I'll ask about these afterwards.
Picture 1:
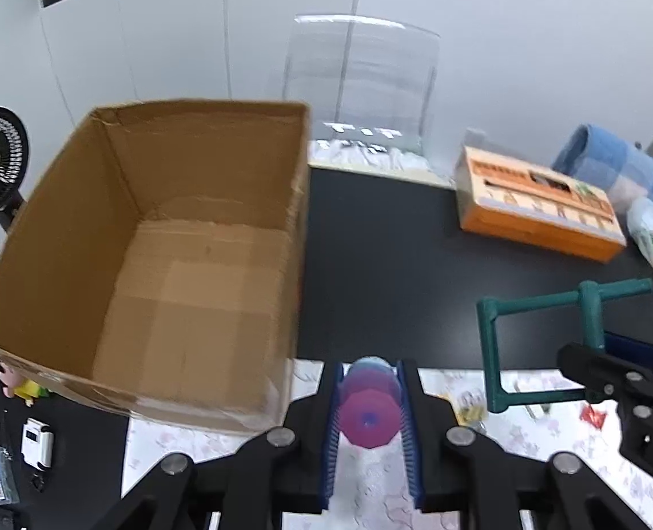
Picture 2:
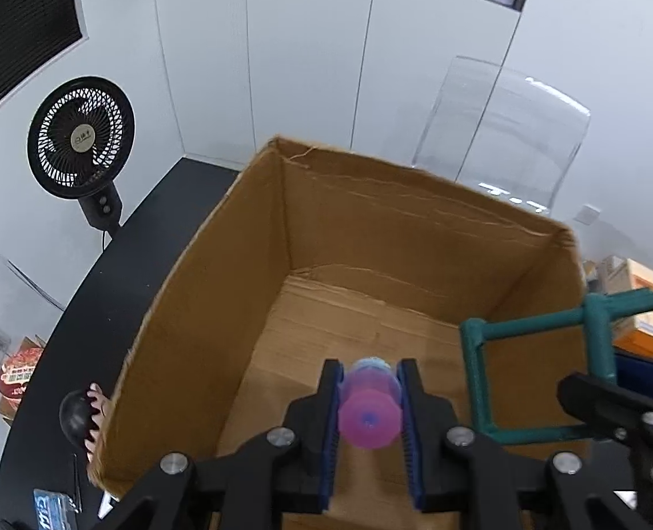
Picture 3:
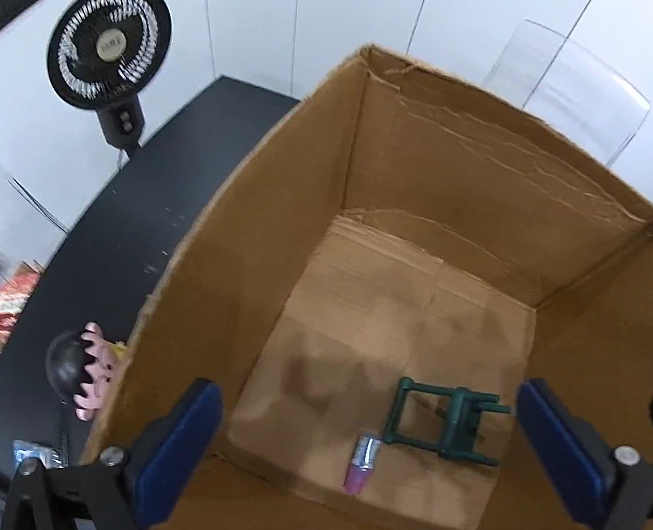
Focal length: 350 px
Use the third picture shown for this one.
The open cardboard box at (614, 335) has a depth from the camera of 206 mm.
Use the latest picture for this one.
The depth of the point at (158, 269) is 368 mm.
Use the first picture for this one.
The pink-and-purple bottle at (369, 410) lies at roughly 89 mm from the camera.
